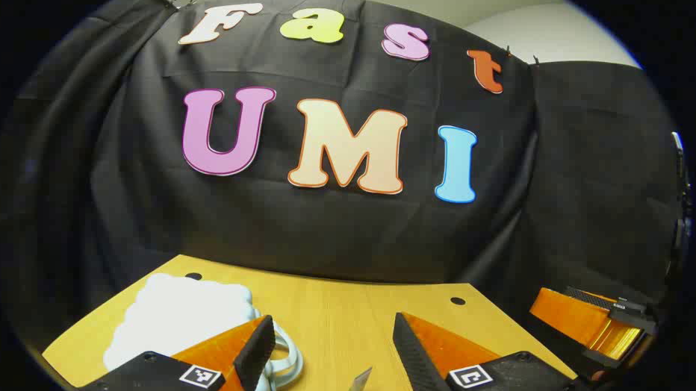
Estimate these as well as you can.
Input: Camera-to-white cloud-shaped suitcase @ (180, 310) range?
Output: 24.2 centimeters
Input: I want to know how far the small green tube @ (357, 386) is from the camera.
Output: 20.4 centimeters
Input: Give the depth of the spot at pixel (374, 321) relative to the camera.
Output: 50.3 centimeters
